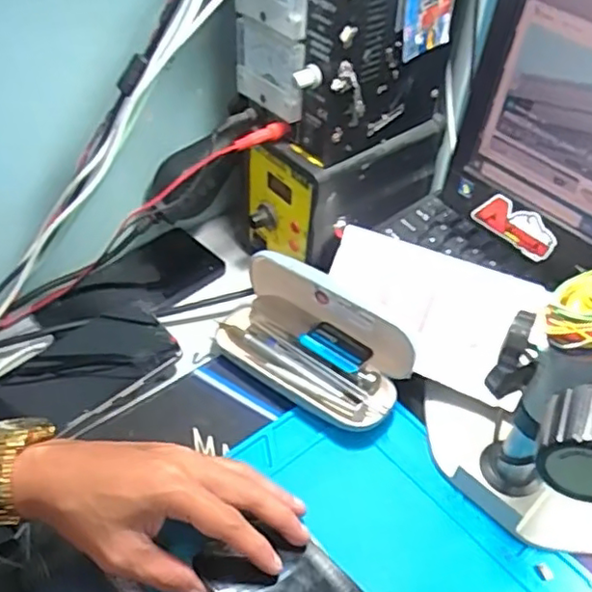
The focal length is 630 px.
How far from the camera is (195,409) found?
0.49 m

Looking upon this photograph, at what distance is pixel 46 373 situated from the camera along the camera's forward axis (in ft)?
1.79

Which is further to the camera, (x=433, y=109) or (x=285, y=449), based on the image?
(x=433, y=109)

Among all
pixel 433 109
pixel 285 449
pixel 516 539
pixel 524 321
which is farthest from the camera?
pixel 433 109

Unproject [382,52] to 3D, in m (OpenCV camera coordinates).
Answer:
(0.063, -0.175, 0.469)

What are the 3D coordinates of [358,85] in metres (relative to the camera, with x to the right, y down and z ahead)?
(0.045, -0.150, 0.464)

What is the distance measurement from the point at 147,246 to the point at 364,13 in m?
0.30

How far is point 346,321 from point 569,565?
243 mm

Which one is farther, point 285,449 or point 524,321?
point 285,449

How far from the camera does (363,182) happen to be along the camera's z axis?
53.0cm

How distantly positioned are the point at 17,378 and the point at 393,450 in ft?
1.03

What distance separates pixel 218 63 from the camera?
540mm

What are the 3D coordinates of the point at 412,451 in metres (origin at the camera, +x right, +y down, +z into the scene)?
(0.089, 0.119, 0.470)

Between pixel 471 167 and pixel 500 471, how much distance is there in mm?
237

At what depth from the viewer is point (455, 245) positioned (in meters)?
0.56

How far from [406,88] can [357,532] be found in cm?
34.0

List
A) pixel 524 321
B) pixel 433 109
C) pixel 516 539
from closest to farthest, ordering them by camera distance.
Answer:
pixel 524 321, pixel 516 539, pixel 433 109

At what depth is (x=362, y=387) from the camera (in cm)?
49.2

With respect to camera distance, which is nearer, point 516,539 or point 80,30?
point 516,539

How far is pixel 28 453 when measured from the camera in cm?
37.7

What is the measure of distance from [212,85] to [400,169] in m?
0.18

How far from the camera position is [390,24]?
0.46 meters

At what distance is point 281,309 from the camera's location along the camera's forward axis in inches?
21.66
